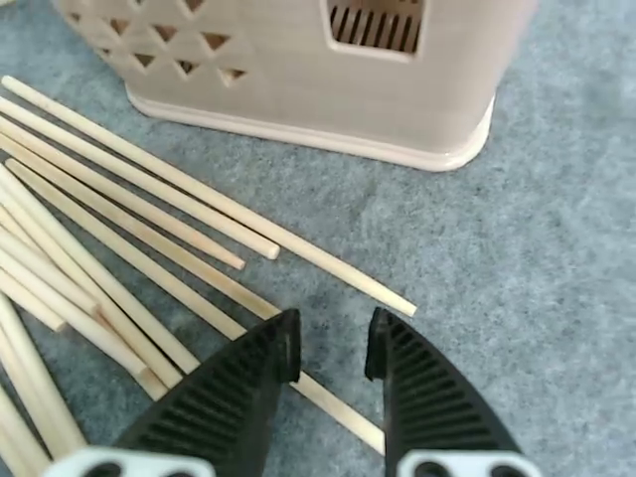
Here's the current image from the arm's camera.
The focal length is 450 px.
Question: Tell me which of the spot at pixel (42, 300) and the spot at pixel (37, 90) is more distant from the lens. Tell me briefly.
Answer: I think the spot at pixel (37, 90).

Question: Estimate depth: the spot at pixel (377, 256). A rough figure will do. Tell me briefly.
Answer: It's roughly 0.16 m from the lens.

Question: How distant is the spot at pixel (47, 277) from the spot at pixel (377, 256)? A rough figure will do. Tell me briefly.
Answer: Roughly 0.12 m.

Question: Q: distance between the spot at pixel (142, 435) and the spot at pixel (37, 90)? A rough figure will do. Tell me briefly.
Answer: Looks like 0.17 m.

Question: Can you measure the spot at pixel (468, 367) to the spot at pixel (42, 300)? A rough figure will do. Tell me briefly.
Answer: That's roughly 0.14 m.

